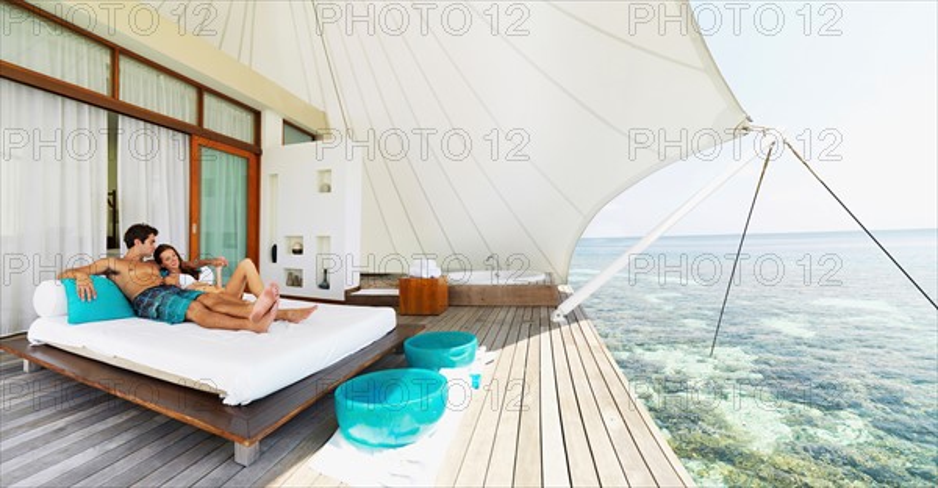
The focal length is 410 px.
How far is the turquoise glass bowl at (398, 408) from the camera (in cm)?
145.7
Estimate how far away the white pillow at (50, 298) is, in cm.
218.4
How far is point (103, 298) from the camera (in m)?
2.199
